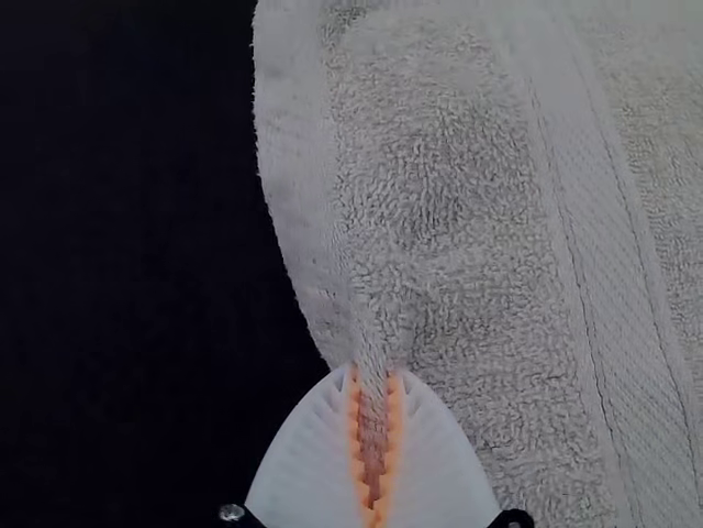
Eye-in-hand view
In this image, the depth of the surface at <189, 122> is roughly 140 mm.
Along the optical axis, the surface at <136, 243> lies beyond the surface at <109, 506> by 23 mm.
The camera sees the surface at <127, 182> at a depth of 133 mm.
The surface at <189, 122> lies at a distance from the surface at <53, 100> of about 47 mm.
The depth at the surface at <53, 100> is 141 mm.
As the crow flies, the surface at <136, 243> to the surface at <30, 424> is 50 mm.
The surface at <32, 481> has a depth from the camera of 105 mm.
